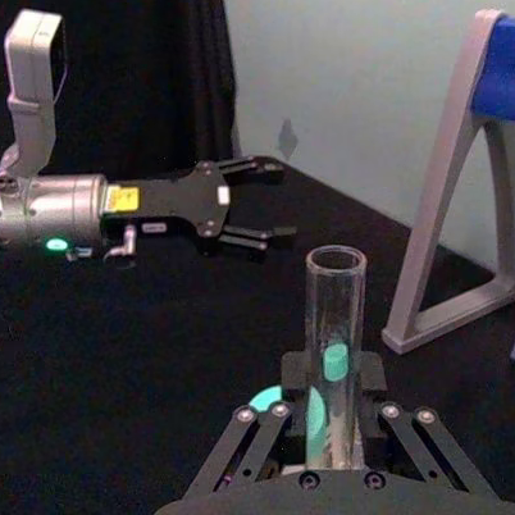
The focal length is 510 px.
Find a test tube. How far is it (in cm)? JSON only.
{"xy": [332, 393], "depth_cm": 13.9}
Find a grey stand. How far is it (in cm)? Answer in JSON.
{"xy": [411, 328], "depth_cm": 42.8}
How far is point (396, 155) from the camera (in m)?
0.642
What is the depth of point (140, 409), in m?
0.372
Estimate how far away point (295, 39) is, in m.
0.772
